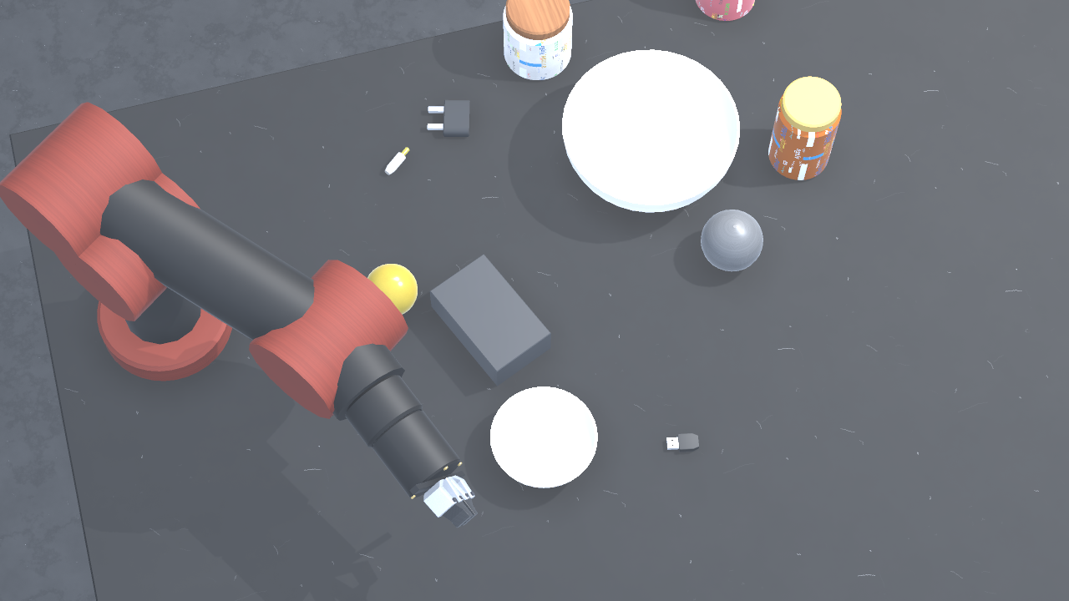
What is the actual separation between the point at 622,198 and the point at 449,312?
22.0 centimetres

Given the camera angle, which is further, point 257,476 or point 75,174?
point 257,476

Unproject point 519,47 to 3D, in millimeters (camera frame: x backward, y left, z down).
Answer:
(-2166, 17, -280)

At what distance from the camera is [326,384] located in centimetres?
187.2

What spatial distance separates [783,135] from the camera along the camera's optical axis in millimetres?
2103

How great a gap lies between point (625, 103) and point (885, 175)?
0.300 meters

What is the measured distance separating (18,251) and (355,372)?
4.036ft

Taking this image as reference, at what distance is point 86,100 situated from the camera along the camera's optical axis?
304.8cm

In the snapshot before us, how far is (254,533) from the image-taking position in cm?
200.5

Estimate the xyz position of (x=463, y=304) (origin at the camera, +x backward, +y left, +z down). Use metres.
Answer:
(-2.067, 0.074, 0.004)

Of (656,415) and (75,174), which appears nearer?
(75,174)

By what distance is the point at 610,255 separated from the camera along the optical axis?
2.136 m

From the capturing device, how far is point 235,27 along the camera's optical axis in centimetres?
310.3

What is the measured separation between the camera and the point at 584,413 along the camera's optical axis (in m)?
2.032

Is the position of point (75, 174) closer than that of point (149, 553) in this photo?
Yes

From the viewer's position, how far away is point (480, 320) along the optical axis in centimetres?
205.9

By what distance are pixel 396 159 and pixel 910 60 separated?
598mm
